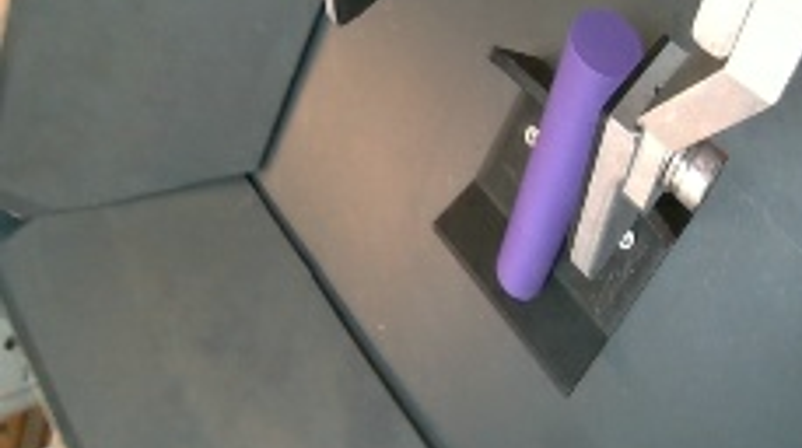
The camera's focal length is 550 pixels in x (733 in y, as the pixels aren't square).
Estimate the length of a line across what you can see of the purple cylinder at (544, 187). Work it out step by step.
Physical size ≈ 14.7 cm
Edge pixels: (503, 284), (618, 14)
Apparent size = √((618 - 503)² + (284 - 14)²) = 293 px
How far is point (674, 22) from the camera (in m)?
0.317
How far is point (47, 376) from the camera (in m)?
0.440
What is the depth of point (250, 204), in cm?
49.1
